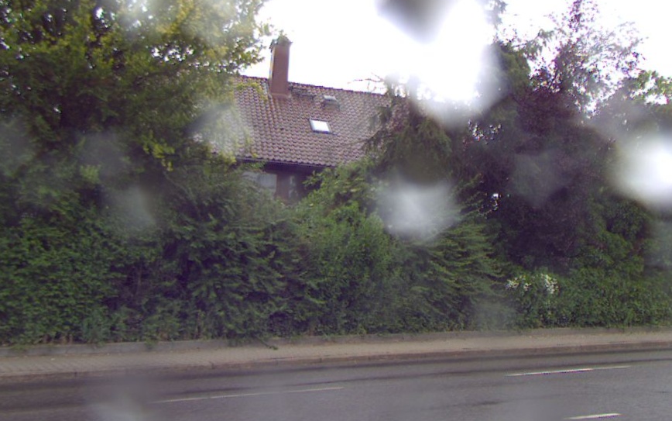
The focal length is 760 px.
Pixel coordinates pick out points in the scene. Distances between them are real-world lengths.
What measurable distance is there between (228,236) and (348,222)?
3146 mm

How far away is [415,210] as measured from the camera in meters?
18.8

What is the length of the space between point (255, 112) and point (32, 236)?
662 inches

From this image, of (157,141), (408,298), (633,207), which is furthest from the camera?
(633,207)

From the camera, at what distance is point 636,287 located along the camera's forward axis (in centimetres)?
2211

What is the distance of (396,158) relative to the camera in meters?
20.3

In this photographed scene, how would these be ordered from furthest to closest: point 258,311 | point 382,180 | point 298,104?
point 298,104
point 382,180
point 258,311

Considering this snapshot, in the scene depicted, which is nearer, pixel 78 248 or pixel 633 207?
pixel 78 248

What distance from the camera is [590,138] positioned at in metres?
21.0

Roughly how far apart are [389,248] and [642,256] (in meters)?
10.2

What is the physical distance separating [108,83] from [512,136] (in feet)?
34.1

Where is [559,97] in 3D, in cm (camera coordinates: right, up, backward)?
(568, 275, -2008)

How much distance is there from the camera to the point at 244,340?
15.2 m

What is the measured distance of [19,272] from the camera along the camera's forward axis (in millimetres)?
13175

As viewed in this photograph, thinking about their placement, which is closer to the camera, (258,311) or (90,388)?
(90,388)

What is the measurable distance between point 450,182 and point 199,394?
990cm

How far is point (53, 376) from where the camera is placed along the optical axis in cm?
1101

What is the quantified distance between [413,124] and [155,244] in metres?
8.92

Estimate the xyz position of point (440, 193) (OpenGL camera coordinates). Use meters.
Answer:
(2.62, 0.39, -19.50)

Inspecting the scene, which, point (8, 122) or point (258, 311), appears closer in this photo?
point (8, 122)

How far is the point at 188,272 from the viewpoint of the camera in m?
15.3

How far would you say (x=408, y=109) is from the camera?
20345 millimetres

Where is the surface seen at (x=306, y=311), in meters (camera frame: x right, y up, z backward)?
(-0.64, -2.07, -16.15)
